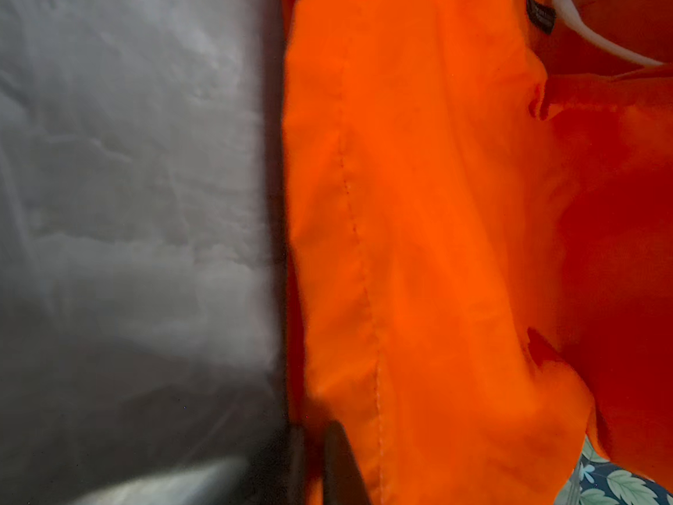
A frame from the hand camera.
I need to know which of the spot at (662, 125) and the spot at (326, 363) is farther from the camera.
The spot at (662, 125)
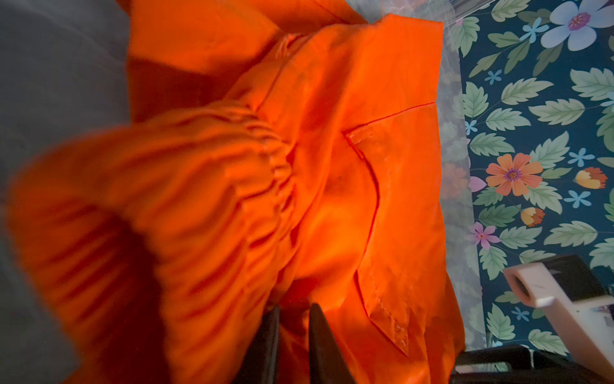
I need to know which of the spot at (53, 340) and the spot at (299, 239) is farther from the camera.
The spot at (299, 239)
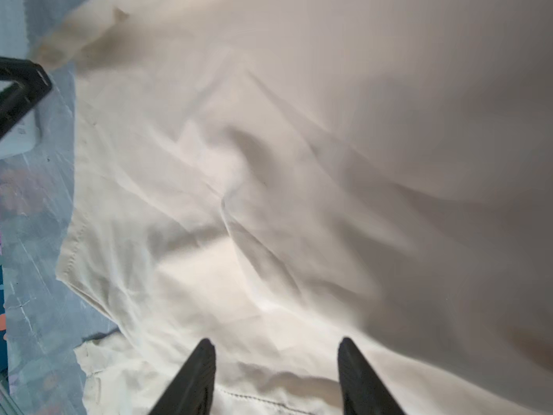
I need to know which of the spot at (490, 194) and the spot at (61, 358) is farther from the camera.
The spot at (61, 358)
